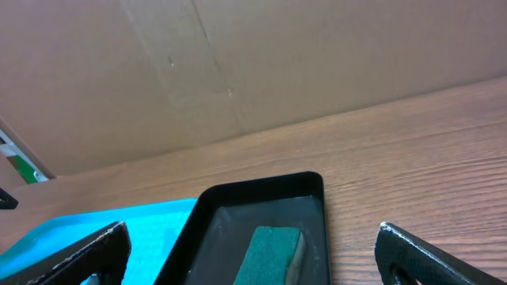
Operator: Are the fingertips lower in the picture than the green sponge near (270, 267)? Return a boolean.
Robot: false
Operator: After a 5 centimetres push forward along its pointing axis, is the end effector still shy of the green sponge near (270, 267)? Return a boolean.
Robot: true
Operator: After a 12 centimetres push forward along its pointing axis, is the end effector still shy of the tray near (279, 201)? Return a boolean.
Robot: true
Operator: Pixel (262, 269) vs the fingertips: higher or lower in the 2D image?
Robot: lower
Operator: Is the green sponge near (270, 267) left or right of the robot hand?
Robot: right
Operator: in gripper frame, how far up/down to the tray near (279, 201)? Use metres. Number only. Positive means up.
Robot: -0.169
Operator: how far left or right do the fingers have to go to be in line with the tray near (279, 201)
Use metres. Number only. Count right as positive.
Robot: +0.040
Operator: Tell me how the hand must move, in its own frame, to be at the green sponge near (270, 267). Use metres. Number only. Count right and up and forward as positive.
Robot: (+0.019, -0.150, +0.109)
